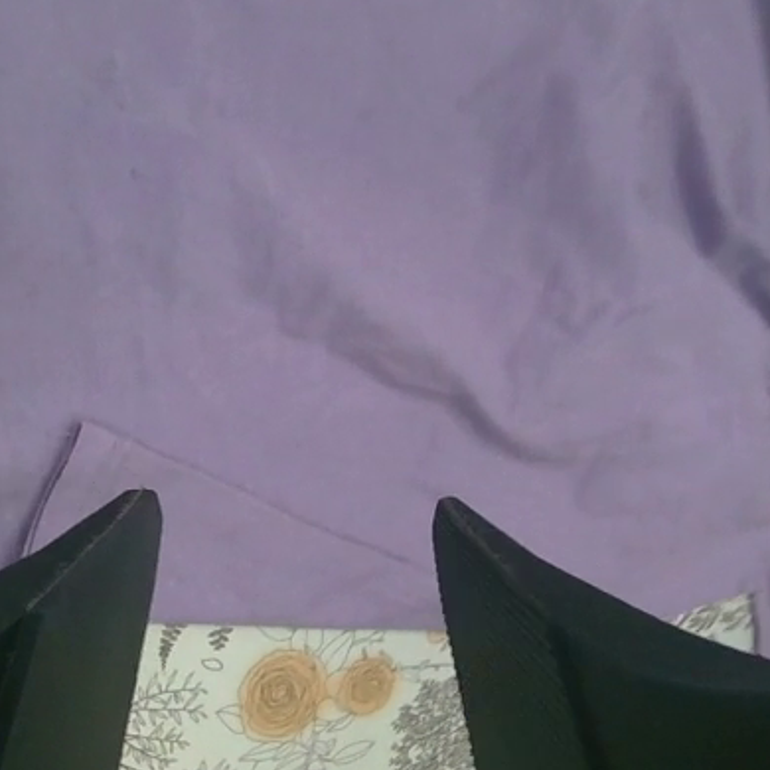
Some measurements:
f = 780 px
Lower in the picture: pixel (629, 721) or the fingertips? Pixel (629, 721).
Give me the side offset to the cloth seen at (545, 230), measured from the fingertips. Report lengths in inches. 4.5 in to the right.
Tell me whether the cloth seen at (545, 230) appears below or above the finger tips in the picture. Above.
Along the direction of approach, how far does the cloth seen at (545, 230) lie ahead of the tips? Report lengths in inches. 8.2 in.
